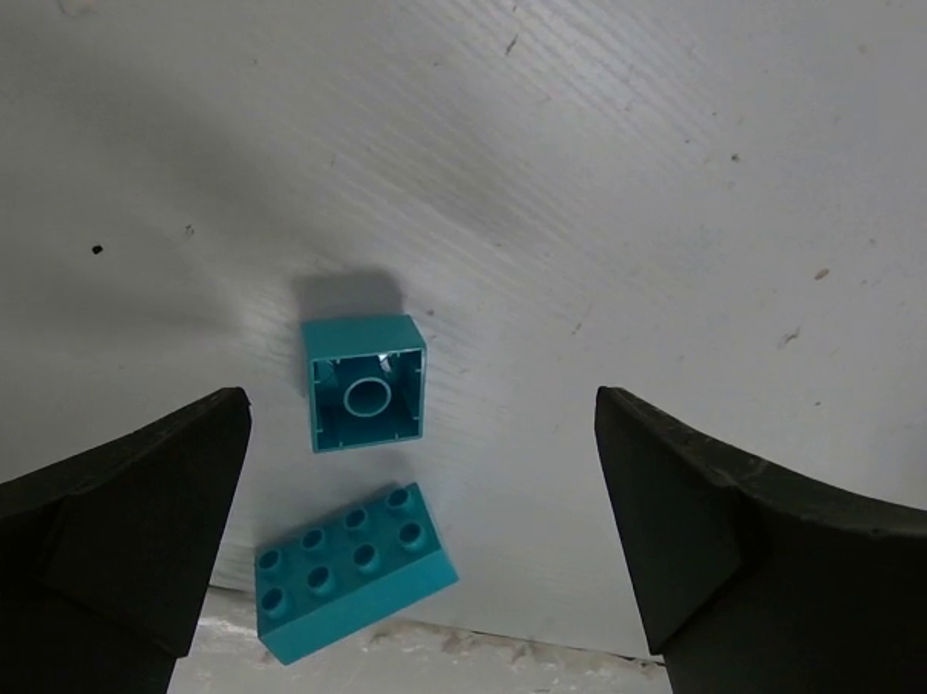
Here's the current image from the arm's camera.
Which way along the left-right axis of the frame is the hand from the square teal plastic brick at pixel (363,383)? right
Could you check whether the gripper is right or left of the long teal plastic brick at pixel (356,570) in this image? right
vertically in the picture, does the long teal plastic brick at pixel (356,570) go down or up to reach the square teal plastic brick at pixel (363,383)? up
